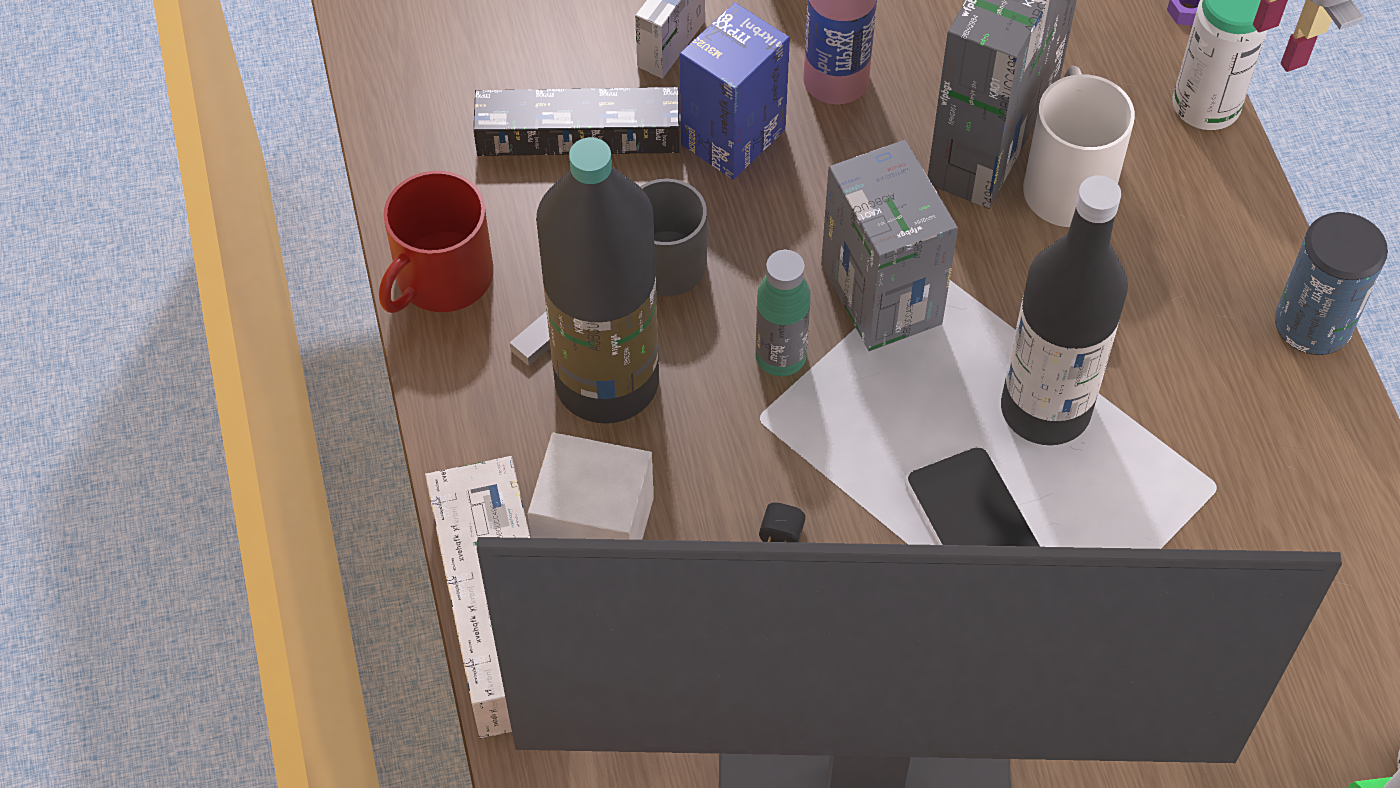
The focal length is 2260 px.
When the mug @ (1077,123) and the spot at pixel (409,504) are compared by distance to the camera, the closer is the mug @ (1077,123).
When the spot at pixel (755,153) and the spot at pixel (870,733) are compared by distance to the camera, the closer is the spot at pixel (870,733).
When the spot at pixel (624,750) and the spot at pixel (1190,39) are compared by distance to the camera, the closer is the spot at pixel (624,750).
The range from the camera to the box @ (591,491) is 1.8 metres.
Along the camera's viewing axis, the spot at pixel (610,465) is 1.8 metres out.
The camera sees the spot at pixel (614,352) at a depth of 1.8 metres.
Taking depth into account, the box @ (591,491) and the mug @ (1077,123) are 0.6 metres apart.
